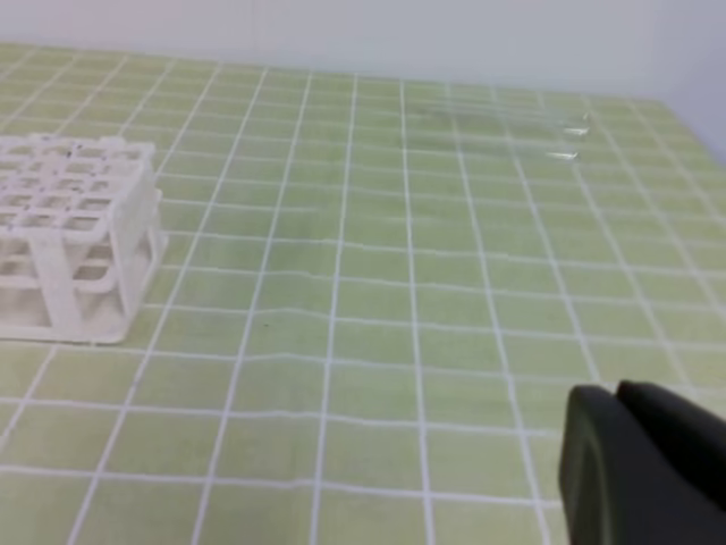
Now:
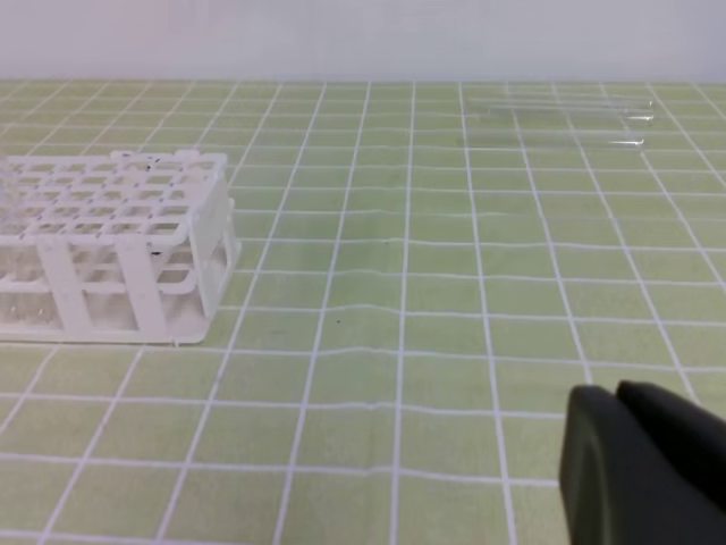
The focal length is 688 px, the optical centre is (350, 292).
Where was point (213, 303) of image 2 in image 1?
[135, 301]
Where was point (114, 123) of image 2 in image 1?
[37, 96]
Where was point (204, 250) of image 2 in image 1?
[126, 246]
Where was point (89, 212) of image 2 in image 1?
[2, 200]
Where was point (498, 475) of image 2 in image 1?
[420, 488]
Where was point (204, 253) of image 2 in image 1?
[126, 250]
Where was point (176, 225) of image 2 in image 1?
[96, 219]
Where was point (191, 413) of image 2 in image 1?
[105, 419]
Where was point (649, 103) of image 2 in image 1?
[583, 117]
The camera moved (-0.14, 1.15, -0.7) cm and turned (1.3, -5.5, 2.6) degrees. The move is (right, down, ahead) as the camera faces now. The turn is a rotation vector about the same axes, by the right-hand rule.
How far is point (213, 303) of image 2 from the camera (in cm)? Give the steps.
Match in image 1: (135, 301)
Lens distortion: small
With the camera's turn undone = (135, 301) rotated by (-1.3, 5.5, -2.6) degrees = (206, 324)
Parallax in y = 324 − 303 = 21 px
Pixels from centre = 324 − 292 = 32 px
Depth = (focal length × move down − pixels from centre × move ahead) / parallax = (688 × 1.15 − 32 × (-0.7)) / 21 = (791.2 − (-22.4)) / 21 = 813.6 / 21 = 38.7 cm
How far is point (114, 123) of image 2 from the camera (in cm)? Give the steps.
Match in image 1: (37, 96)
Lens distortion: small
With the camera's turn undone = (37, 96) rotated by (-1.3, 5.5, -2.6) degrees = (107, 132)
Parallax in y = 132 − 123 = 9 px, too small to triangulate
Depth ≈ 65.3 cm
